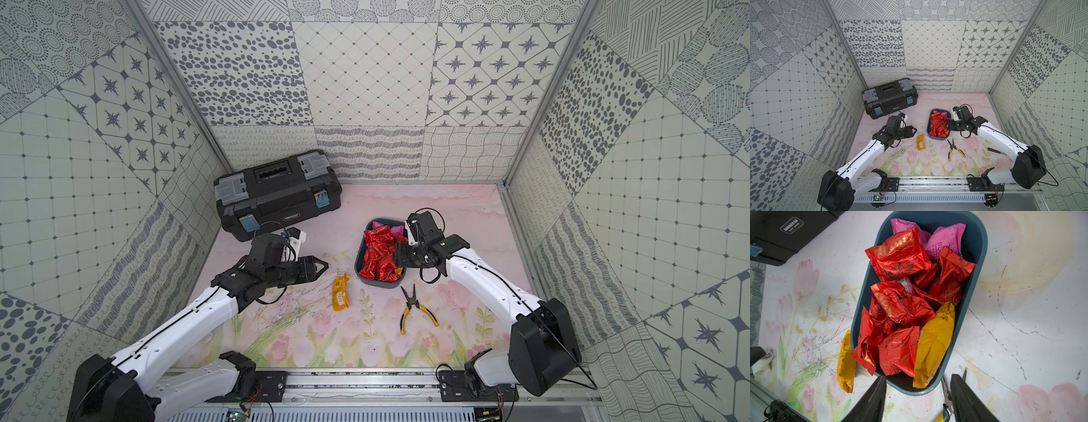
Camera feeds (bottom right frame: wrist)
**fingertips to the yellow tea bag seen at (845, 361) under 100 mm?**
No.

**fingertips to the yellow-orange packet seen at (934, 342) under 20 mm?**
No.

